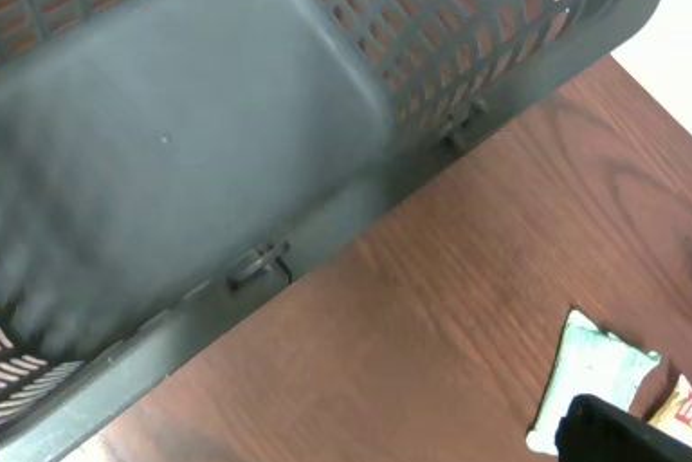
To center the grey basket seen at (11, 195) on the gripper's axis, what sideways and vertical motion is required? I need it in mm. 208 millimeters to the left; 114 millimeters down
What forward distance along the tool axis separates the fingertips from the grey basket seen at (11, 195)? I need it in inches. 14.2 inches
